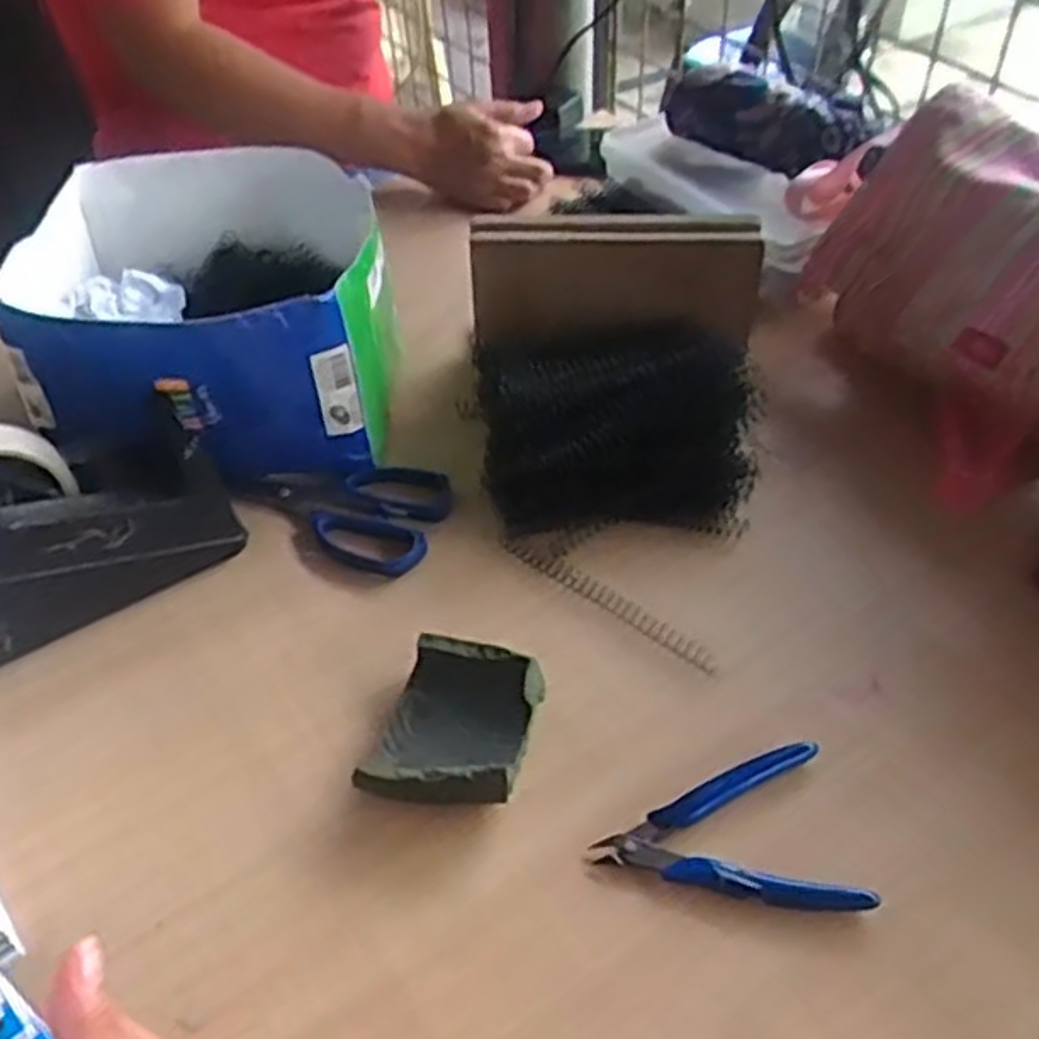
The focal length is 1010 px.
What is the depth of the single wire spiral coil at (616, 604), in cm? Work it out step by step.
Edge pixels: (503, 536), (716, 666)
True size parallel to the image plane ≈ 14.1 cm
Size in the image = sqrt((716 - 503)^2 + (666 - 536)^2) = 250 px
Depth = focal length * true size / size in the image = 1010 * 14.1 / 250 = 57.0 cm
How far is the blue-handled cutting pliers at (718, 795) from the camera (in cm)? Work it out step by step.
Edge pixels: (590, 846), (879, 904)
True size parallel to the image plane ≈ 13.8 cm
Size in the image = sqrt((879 - 590)^2 + (904 - 846)^2) = 295 px
Depth = focal length * true size / size in the image = 1010 * 13.8 / 295 = 47.2 cm
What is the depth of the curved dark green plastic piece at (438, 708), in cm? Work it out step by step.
Edge pixels: (480, 642), (425, 803)
True size parallel to the image plane ≈ 8.5 cm
Size in the image = sqrt((480 - 425)^2 + (803 - 642)^2) = 170 px
Depth = focal length * true size / size in the image = 1010 * 8.5 / 170 = 50.5 cm
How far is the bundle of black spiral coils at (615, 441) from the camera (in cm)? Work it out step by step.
Edge pixels: (481, 415), (753, 415)
True size parallel to the image plane ≈ 16.3 cm
Size in the image = 753 - 481 = 272 px
Depth = focal length * true size / size in the image = 1010 * 16.3 / 272 = 60.5 cm
